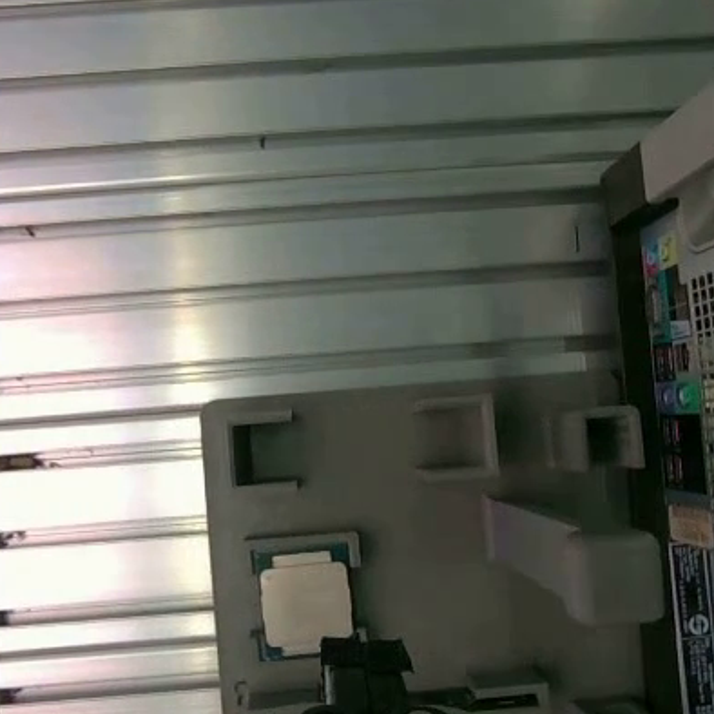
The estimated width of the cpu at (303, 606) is 44 mm.
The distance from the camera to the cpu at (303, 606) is 348 mm.
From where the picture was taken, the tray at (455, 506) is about 366 mm away.
